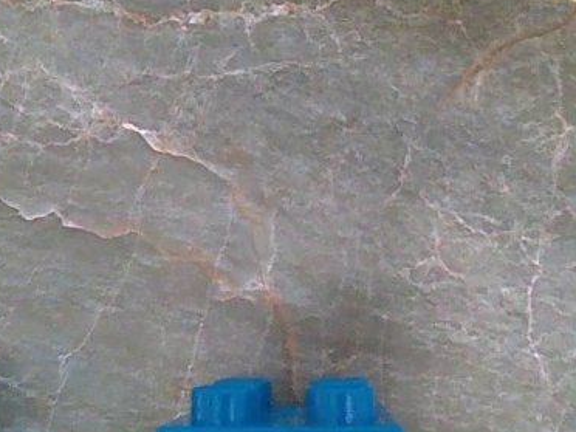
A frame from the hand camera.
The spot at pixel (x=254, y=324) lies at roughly 11 centimeters from the camera.
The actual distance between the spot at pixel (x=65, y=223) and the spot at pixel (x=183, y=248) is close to 2 centimeters.
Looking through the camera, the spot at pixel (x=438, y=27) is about 12 centimeters away.
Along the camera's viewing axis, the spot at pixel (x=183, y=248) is 11 centimeters out.
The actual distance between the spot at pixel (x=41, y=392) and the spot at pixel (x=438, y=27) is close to 10 centimeters.
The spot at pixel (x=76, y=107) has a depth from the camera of 12 centimeters.
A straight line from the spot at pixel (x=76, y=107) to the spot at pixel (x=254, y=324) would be 5 centimeters long.
